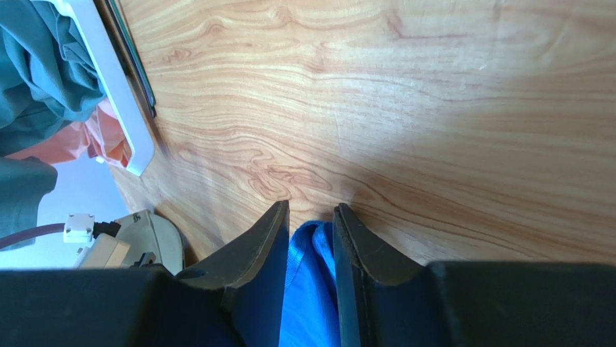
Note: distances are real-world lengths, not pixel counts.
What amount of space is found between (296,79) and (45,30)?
326 millimetres

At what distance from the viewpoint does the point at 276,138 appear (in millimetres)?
174

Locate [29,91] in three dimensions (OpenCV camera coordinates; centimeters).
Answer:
(-35.8, -10.5, 42.7)

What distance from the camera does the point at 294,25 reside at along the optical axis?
130 millimetres

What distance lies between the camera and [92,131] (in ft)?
1.891

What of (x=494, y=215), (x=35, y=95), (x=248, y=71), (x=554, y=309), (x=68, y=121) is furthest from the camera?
(x=68, y=121)

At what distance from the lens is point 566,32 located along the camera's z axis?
7.0 centimetres

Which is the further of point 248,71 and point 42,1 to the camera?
point 42,1

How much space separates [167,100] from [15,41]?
203mm

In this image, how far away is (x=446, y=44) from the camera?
0.089 m

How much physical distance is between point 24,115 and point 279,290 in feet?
1.730

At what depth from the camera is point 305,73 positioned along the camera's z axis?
5.39 inches

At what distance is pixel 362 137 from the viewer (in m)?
0.127

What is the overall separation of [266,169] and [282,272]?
8.9cm

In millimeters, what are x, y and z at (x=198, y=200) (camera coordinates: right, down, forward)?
(-107, 26, 328)

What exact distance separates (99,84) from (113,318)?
404 mm

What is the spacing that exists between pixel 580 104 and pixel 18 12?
1.396 ft

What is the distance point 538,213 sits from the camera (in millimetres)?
89

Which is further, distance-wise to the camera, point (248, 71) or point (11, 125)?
point (11, 125)

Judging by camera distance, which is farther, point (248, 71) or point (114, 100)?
point (114, 100)

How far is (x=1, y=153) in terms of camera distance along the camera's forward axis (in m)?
0.443

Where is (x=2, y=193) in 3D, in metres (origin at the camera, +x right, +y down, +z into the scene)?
(-0.402, 0.026, 0.441)

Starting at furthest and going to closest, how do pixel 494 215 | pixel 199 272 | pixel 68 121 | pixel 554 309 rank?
1. pixel 68 121
2. pixel 494 215
3. pixel 199 272
4. pixel 554 309
